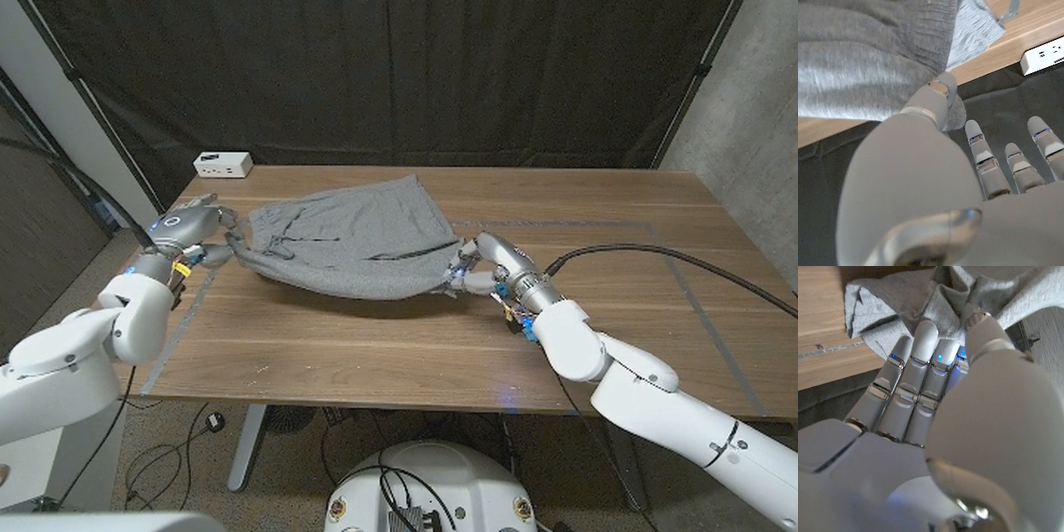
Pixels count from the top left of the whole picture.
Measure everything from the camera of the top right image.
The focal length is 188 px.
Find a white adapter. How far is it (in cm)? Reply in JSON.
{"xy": [1054, 52], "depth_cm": 52.0}
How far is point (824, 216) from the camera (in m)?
0.768
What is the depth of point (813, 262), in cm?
78.9
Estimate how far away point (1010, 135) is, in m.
0.610
